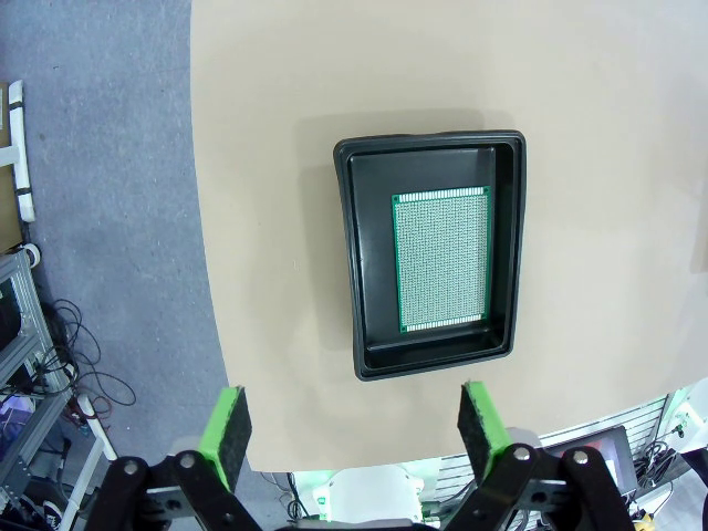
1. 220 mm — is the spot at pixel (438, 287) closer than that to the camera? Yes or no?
No.
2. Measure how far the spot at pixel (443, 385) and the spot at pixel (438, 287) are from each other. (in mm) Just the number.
109
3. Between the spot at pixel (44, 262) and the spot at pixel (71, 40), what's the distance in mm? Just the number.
762
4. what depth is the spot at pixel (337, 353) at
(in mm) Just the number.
344
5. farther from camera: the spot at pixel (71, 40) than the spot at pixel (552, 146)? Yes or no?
Yes.
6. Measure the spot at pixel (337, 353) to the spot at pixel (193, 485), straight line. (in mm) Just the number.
260
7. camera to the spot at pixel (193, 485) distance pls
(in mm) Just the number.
86
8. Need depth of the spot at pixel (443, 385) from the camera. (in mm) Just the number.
373
